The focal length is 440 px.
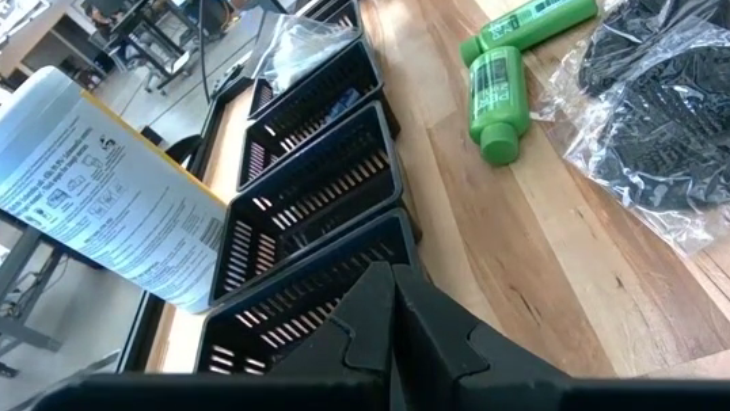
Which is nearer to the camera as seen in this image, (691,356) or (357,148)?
(691,356)

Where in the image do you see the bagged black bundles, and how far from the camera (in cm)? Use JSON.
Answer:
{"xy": [683, 83], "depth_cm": 22.8}

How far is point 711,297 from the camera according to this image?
0.172 metres

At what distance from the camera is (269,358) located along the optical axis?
0.996ft

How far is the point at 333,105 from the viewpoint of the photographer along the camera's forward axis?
0.455 meters

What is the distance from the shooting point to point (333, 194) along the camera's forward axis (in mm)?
377

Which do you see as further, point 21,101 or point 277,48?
point 277,48

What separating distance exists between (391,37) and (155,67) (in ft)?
18.750

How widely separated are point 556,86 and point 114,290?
125.47 inches

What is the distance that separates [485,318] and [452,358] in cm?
17.6

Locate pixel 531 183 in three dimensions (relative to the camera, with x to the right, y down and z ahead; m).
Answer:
(0.097, -0.013, 0.261)

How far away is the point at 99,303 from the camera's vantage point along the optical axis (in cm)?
286.7

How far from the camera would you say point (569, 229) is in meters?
0.228

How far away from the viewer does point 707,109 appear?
213 millimetres

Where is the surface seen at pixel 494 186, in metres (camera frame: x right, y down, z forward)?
(0.081, -0.012, 0.278)

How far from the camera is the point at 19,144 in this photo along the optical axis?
28.1cm

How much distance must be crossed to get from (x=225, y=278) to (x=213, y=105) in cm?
50.4
